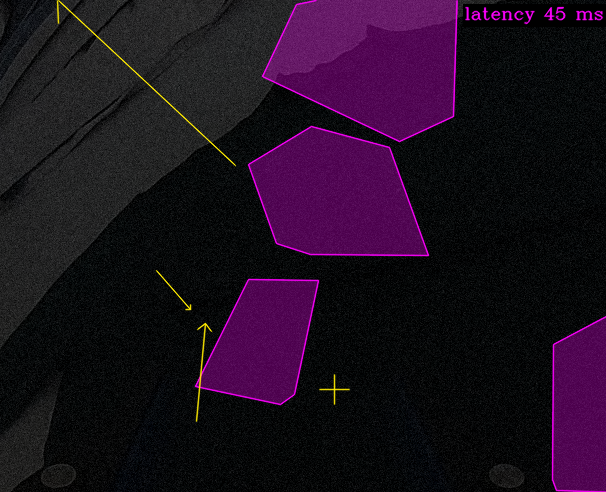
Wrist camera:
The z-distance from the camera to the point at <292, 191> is 28.9 centimeters.
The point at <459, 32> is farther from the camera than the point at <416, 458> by 21.4 centimeters.
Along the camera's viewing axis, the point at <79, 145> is 75.7 centimeters out.
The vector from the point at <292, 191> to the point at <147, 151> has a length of 30.2 centimeters.
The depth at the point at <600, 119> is 19.3 centimeters.
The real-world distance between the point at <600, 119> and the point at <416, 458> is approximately 18.6 centimeters.
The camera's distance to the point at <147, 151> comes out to 52.9 centimeters.
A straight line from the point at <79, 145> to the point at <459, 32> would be 66.2 centimeters long.
